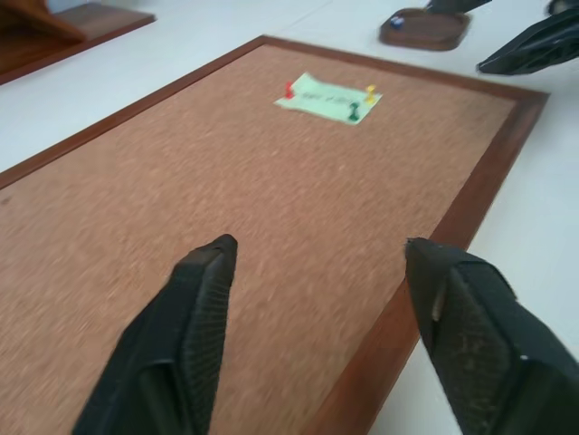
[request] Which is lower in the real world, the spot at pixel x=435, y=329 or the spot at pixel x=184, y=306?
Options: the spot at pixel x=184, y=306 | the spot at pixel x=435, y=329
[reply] the spot at pixel x=435, y=329
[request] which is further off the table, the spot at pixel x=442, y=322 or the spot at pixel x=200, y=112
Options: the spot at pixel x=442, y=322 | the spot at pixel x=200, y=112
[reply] the spot at pixel x=442, y=322
